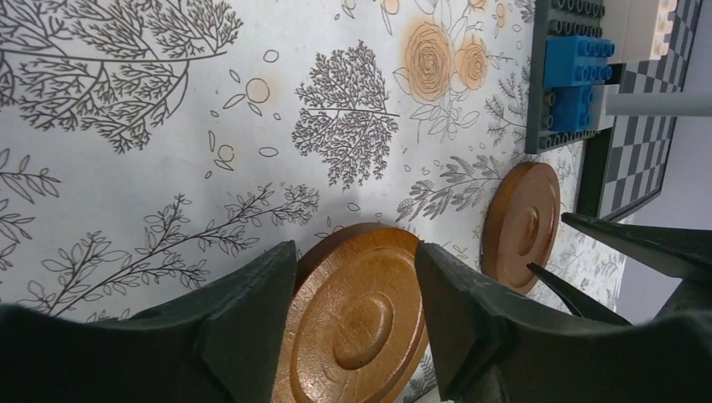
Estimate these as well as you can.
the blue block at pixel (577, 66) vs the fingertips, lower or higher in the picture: higher
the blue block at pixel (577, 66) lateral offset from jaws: right 0.15 m
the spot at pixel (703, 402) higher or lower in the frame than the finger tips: lower
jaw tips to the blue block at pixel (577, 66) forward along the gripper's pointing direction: 0.14 m
